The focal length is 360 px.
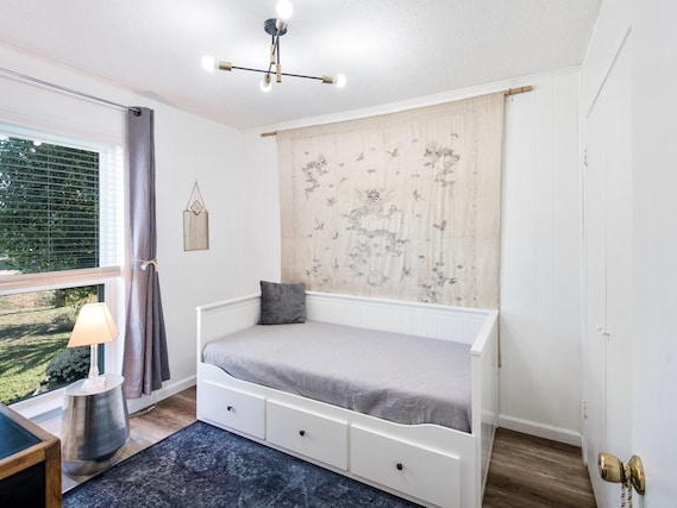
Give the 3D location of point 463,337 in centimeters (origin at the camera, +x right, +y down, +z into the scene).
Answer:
(91, 61, 265)

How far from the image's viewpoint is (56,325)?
2384 mm

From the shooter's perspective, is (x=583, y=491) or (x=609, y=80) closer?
(x=609, y=80)

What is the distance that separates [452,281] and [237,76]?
211 centimetres

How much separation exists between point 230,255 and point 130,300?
1.13 m

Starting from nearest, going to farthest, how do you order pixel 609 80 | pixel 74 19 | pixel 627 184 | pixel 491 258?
pixel 627 184 → pixel 609 80 → pixel 74 19 → pixel 491 258

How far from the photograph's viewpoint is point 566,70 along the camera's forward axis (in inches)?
92.0

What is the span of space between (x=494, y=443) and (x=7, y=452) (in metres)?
2.51

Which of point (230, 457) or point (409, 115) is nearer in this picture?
point (230, 457)

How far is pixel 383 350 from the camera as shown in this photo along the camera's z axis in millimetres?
2451

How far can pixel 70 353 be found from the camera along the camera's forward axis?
2.50 metres

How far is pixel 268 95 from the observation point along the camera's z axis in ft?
9.08

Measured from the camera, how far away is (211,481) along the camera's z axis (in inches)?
78.0

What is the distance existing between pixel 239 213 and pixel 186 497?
2.53 metres

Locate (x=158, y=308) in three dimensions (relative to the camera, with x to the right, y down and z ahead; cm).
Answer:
(-140, 43, 277)

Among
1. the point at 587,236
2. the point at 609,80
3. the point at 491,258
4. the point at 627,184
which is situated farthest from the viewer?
the point at 491,258

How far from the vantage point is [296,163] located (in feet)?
10.9

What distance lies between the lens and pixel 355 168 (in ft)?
10.0

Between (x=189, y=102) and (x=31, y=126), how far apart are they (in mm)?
1104

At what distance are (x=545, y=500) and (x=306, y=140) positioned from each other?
119 inches

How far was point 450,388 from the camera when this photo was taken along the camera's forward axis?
1855 mm

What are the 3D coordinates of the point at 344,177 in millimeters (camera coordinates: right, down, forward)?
(48, -659, 3109)
